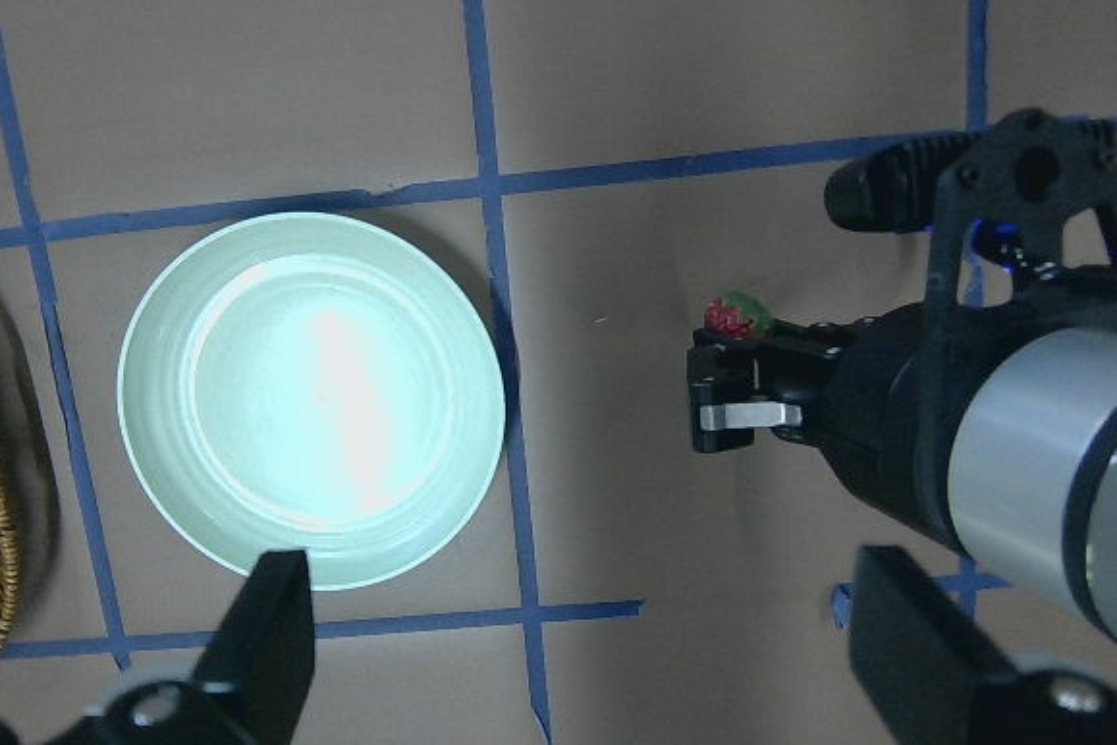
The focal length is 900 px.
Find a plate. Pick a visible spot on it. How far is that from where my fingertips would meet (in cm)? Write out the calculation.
Where the fingertips would meet: pixel (579, 574), depth ≈ 15.9 cm
Plate: pixel (313, 392), depth ≈ 46.8 cm
Forward = object depth − fingertip depth = 46.8 − 15.9 = 30.9 cm
Right of the fingertips ≈ -11.6 cm
Down from the fingertips ≈ -1.9 cm
Distance = √(forward² + right² + down²) = √(30.9² + (-11.6)² + (-1.9)²) = 33.1 cm
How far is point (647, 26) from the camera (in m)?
0.427
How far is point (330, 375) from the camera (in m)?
0.466
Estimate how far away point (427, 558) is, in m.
0.494
